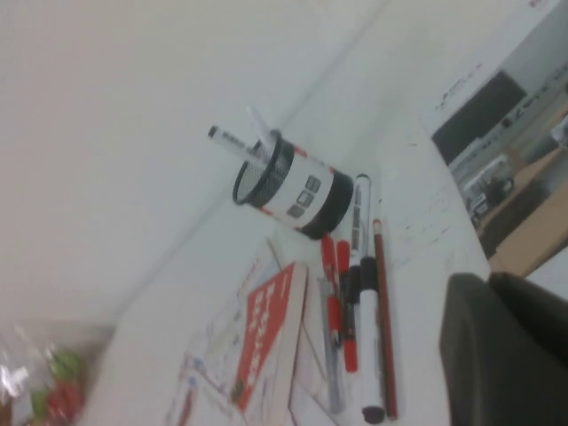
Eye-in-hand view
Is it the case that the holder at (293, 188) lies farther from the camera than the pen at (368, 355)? yes
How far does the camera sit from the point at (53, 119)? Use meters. 0.891 m
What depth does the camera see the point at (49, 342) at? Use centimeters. 137.9 cm
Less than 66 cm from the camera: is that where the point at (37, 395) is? no
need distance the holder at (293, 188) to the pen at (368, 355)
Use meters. 0.202 m
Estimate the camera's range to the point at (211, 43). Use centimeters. 79.6 cm
